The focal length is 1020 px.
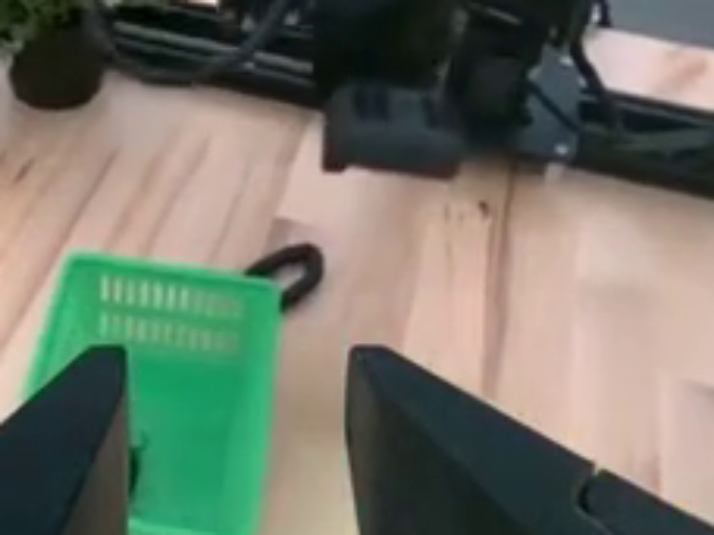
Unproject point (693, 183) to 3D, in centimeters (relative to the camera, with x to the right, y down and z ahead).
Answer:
(21.9, -5.8, 73.5)

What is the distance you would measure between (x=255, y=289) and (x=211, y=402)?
0.067 meters

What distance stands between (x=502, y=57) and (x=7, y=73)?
0.338m

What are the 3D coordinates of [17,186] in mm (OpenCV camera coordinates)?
(-219, -52, 627)

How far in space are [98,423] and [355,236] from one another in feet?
1.872

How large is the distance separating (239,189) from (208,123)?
2.74 inches

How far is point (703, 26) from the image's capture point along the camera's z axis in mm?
2680

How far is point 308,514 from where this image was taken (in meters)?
0.511

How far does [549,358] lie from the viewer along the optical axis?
613 mm

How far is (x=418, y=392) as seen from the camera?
3.70 inches

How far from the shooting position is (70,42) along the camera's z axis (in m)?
0.640

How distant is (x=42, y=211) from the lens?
2.020 feet

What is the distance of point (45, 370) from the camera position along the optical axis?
18.89 inches

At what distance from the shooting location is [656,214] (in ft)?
2.362

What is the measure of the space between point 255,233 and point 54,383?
0.549m

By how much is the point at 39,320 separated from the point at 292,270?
15.6cm

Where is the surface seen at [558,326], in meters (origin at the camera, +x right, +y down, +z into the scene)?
(0.113, 0.034, 0.630)

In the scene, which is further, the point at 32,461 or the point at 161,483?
the point at 161,483

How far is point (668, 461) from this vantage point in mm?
579
